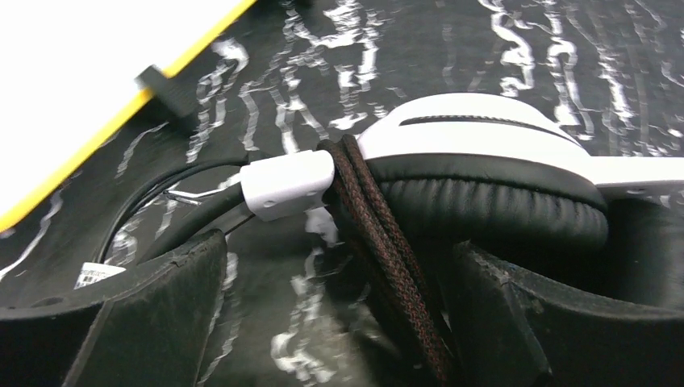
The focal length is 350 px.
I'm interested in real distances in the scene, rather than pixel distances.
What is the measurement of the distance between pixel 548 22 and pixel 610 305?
1.008ft

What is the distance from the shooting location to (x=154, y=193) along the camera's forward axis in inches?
7.63

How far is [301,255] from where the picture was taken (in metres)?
0.184

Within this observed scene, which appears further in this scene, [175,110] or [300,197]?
[175,110]

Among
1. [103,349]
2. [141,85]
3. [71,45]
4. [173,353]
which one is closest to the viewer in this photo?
[103,349]

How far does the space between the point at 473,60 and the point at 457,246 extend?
0.654 feet

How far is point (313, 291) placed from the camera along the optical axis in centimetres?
17.6

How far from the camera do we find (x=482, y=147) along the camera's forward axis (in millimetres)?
112

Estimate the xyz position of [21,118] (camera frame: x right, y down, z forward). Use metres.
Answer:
(-0.141, -0.035, 0.155)

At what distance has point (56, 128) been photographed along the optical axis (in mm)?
165

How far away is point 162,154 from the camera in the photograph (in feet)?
0.673

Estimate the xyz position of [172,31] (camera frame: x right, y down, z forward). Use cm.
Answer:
(-9.6, -9.7, 20.3)

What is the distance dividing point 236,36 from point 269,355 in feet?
0.716

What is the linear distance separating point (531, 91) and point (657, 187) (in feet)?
0.513

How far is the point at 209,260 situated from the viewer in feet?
0.418

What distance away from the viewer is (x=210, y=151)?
20.9 cm

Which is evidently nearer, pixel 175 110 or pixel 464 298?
pixel 464 298
